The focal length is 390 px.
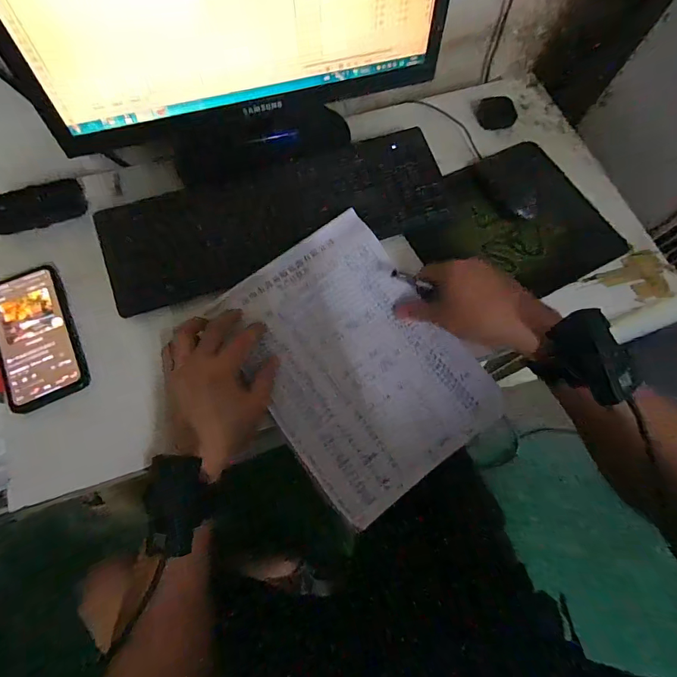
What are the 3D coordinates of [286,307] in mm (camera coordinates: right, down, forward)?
(-61, -35, 448)

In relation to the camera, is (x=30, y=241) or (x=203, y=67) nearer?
(x=203, y=67)

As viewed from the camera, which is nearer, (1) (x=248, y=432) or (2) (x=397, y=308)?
(1) (x=248, y=432)

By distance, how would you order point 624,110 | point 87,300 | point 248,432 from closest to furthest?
1. point 248,432
2. point 87,300
3. point 624,110

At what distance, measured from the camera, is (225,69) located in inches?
15.74

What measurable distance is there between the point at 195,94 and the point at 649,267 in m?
0.576

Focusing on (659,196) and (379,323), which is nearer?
(379,323)

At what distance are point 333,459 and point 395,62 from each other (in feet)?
1.514

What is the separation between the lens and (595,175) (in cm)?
54.1

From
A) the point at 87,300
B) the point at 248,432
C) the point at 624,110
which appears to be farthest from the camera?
the point at 624,110

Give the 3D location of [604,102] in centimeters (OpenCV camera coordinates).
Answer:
(38.9, -34.6, 57.8)

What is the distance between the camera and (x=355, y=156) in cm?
51.1

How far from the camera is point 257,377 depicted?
41.4 centimetres

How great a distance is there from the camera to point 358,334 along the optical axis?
0.444 m

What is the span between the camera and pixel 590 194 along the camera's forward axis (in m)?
0.542

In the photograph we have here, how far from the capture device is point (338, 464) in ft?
1.318

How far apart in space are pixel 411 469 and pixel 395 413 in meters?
0.060

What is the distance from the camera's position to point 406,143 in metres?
0.517

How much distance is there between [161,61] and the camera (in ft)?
1.251

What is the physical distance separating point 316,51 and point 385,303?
28.3cm

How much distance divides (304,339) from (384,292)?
0.356 feet

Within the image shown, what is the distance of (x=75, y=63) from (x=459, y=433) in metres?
0.525

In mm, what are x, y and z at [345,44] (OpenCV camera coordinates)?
(7, -320, 421)
